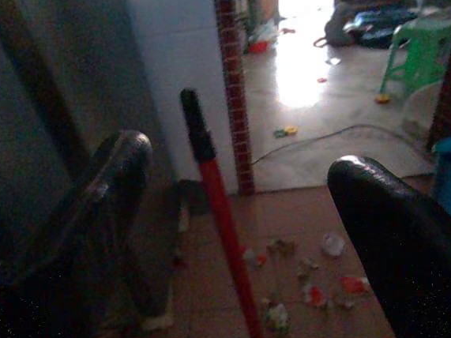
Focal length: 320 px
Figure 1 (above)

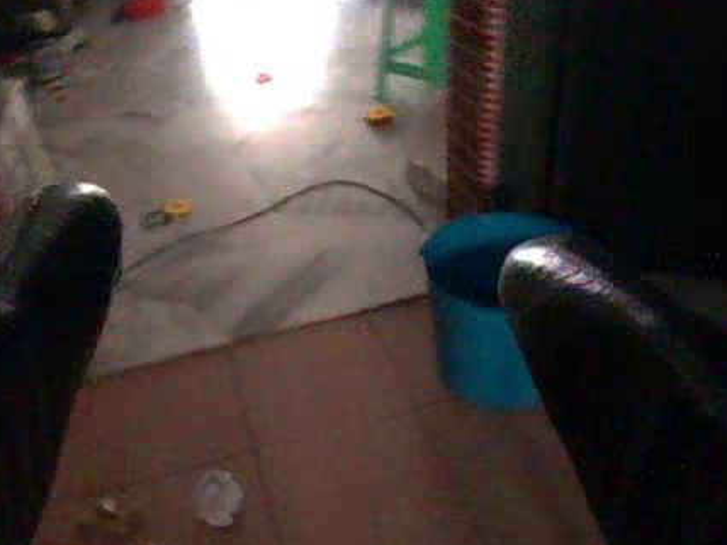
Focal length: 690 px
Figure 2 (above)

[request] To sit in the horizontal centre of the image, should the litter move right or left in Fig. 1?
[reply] left
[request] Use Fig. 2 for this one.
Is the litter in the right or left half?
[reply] left
